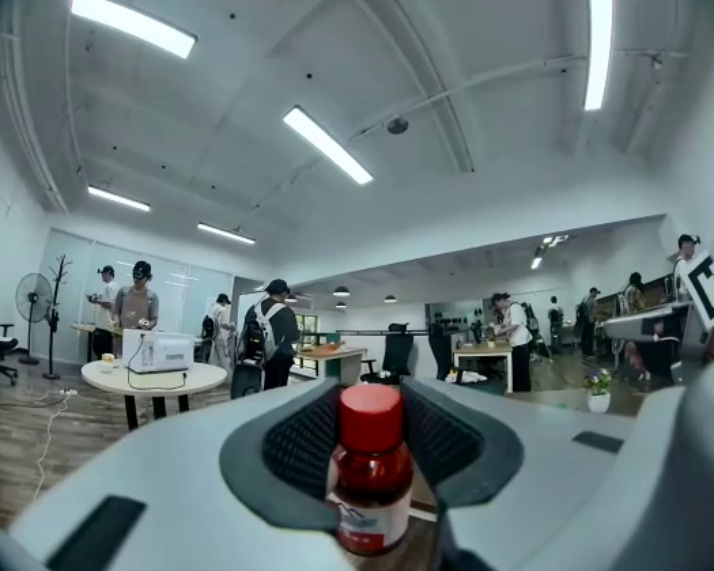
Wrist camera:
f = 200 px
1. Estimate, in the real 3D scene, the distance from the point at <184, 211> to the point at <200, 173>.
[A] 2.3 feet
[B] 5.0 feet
B
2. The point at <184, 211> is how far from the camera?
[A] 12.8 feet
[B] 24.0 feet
A
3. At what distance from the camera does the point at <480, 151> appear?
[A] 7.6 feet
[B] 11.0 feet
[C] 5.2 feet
A
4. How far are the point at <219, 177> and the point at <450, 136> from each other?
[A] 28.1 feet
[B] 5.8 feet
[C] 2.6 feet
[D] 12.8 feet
D
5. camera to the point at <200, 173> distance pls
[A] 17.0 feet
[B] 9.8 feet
B
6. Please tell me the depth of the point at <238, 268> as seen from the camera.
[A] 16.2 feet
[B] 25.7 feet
A
